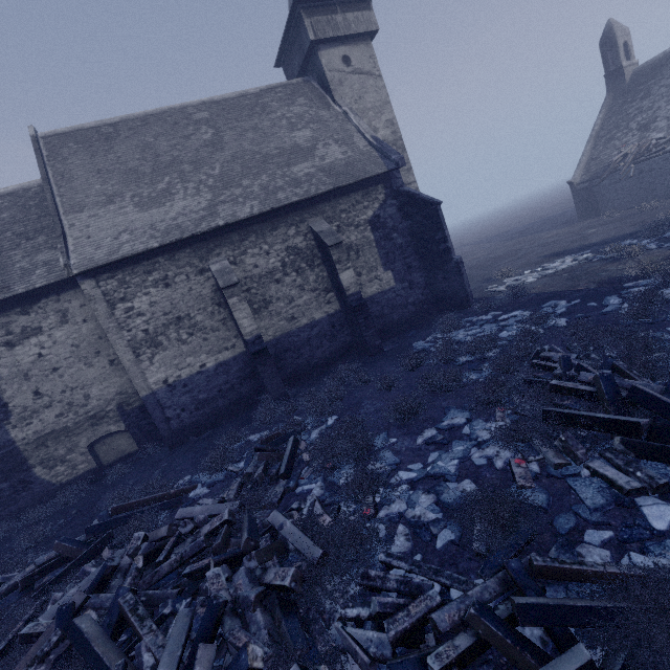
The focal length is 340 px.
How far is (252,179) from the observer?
45.2 ft

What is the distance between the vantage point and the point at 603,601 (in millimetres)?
3004

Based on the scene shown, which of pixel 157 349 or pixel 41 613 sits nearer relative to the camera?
pixel 41 613

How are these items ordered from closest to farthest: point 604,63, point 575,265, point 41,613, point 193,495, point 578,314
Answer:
point 41,613 → point 193,495 → point 578,314 → point 575,265 → point 604,63

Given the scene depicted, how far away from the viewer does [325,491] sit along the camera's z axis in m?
6.46

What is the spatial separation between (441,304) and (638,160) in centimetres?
1889

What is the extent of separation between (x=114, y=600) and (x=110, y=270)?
1002cm

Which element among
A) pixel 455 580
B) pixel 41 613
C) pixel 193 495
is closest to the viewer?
pixel 455 580

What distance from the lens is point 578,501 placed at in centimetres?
432

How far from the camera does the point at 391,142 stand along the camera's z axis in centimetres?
1742

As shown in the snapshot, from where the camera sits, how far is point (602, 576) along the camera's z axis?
3182mm

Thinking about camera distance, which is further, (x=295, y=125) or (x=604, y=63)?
(x=604, y=63)

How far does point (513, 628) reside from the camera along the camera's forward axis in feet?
9.82

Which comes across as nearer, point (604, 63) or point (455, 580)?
point (455, 580)

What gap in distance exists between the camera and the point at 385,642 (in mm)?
3482

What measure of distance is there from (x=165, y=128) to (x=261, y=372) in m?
11.5

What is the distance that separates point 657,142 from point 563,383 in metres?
26.0

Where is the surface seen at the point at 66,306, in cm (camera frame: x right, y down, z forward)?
(-939, -101, 1171)

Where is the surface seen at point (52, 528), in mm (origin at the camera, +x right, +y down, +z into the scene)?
(-8409, 5757, 9984)

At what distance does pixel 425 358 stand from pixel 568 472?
6.68 m

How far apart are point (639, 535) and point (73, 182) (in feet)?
59.1

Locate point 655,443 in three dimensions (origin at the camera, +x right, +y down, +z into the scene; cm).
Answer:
(412, 139, 430)

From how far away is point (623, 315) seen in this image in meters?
8.33
